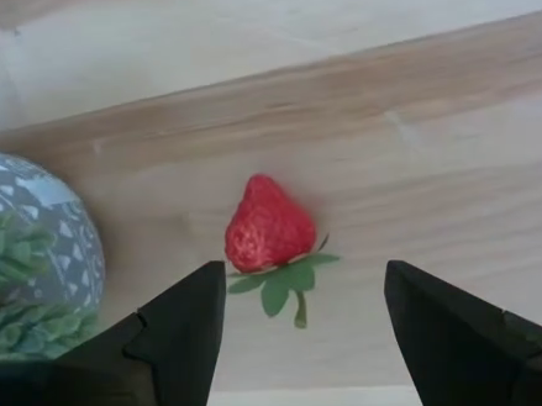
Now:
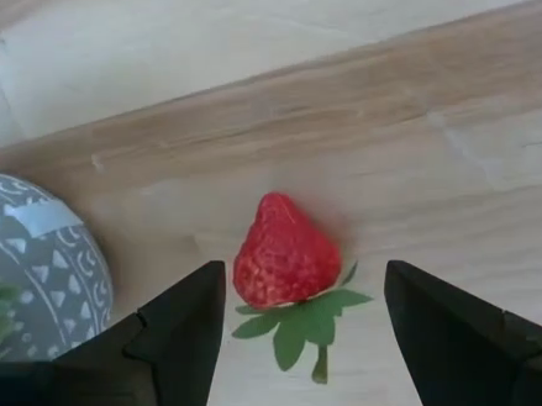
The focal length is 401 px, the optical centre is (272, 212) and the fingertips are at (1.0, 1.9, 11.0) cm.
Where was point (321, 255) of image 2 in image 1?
[301, 224]
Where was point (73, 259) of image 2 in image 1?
[76, 230]
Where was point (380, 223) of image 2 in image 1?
[348, 201]
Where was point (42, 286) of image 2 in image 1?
[52, 249]
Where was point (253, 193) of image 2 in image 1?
[240, 174]
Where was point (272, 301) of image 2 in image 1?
[261, 260]
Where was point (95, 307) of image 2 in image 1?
[93, 277]
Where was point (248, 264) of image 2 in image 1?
[241, 229]
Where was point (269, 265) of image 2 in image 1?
[259, 230]
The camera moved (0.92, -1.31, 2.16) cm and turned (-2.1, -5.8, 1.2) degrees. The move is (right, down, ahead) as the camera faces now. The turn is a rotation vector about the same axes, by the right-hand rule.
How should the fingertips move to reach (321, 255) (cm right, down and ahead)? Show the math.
In image 1: (301, 224)
Lens distortion: small
Without the rotation = (301, 224) rotated by (2.1, 5.8, -1.2) degrees = (342, 208)
Disparity in y = 208 - 255 = -47 px
Pixels from centre = 208 - 212 = -4 px
Depth = (focal length * move down - pixels from centre * move ahead) / disparity = (401 * (-1.31) - (-4) * 2.16) / (-47) = (-525.31 - (-8.64)) / (-47) = -516.67 / (-47) = 11.0 cm
Right of the camera = (x - centre x) * depth / focal length = (321 - 272) * 11.0 / 401 = 1.3 cm
Down from the camera = (y - centre y) * depth / focal length = (255 - 212) * 11.0 / 401 = 1.2 cm
Offset = (right, down, depth) - fingertips = (1.3, 1.2, 11.0) - (1.0, 1.9, 11.0) = (0.3, -0.7, 0.0) cm
If I closed now, would that point be between the fingertips? yes
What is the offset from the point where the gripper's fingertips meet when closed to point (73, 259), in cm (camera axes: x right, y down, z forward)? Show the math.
In image 1: (76, 230)
Lens distortion: small
Without the rotation = (76, 230) rotated by (2.1, 5.8, -1.2) degrees = (125, 218)
Disparity in x = 125 - 73 = 52 px
Pixels from centre = 125 - 272 = -147 px
Depth = (focal length * move right - pixels from centre * move ahead) / disparity = (401 * 0.92 - (-147) * 2.16) / 52 = (368.92 - (-317.52)) / 52 = 686.44 / 52 = 13.2 cm
Right of the camera = (x - centre x) * depth / focal length = (73 - 272) * 13.2 / 401 = -6.6 cm
Down from the camera = (y - centre y) * depth / focal length = (259 - 212) * 13.2 / 401 = 1.5 cm
Offset = (right, down, depth) - fingertips = (-6.6, 1.5, 13.2) - (1.0, 1.9, 11.0) = (-7.6, -0.4, 2.2) cm
If I closed now, would that point be between the fingertips? no
